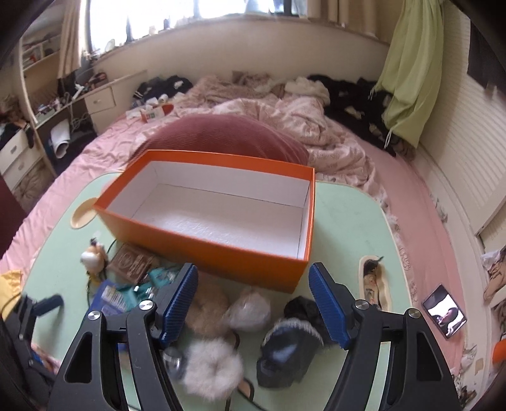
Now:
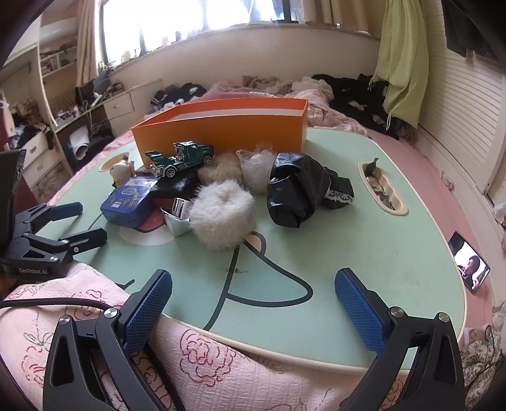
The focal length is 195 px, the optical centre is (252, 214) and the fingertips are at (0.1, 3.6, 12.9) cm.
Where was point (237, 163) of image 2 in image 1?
[225, 312]
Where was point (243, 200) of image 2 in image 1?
[234, 374]
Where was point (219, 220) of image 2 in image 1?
[215, 395]
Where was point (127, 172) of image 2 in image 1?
[99, 264]
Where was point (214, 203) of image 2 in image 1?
[207, 376]
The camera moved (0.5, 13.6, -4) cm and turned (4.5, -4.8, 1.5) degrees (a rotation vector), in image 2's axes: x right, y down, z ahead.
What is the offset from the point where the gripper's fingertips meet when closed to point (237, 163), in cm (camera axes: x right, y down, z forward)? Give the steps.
Same point in image 1: (225, 312)
Lens distortion: large, but it has little effect on this depth
With the camera's turn undone = (225, 312) rotated by (-4.5, 4.8, -1.5) degrees = (244, 332)
Disparity in y = 332 − 163 = 169 px
Pixels from centre = 332 − 214 = 118 px
Depth = (focal length × move down − pixels from centre × move ahead) ÷ disparity = (195 × 13.6 − 118 × (-4)) ÷ 169 = (2652 − (-472)) ÷ 169 = 3124 ÷ 169 = 18.5 cm
Right of the camera ≈ -1.5 cm
Down from the camera ≈ -5.0 cm
Offset = (right, down, depth) − fingertips = (-1.5, -5.0, 18.5) − (0.1, 3.6, 12.9) = (-1.6, -8.6, 5.6) cm
If I closed now, would that point be between the fingertips? no
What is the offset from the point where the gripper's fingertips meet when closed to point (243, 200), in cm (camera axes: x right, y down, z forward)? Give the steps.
Same point in image 1: (234, 374)
Lens distortion: too large to triangulate
Estimated depth ≈ 13.8 cm
Right of the camera = (x − centre x) × depth ÷ focal length = (243 − 252) × 13.8 ÷ 195 = -0.6 cm
Down from the camera = (y − centre y) × depth ÷ focal length = (200 − 214) × 13.8 ÷ 195 = -1.0 cm
Offset = (right, down, depth) − fingertips = (-0.6, -1.0, 13.8) − (0.1, 3.6, 12.9) = (-0.7, -4.6, 0.9) cm
If I closed now, would that point be between the fingertips? no
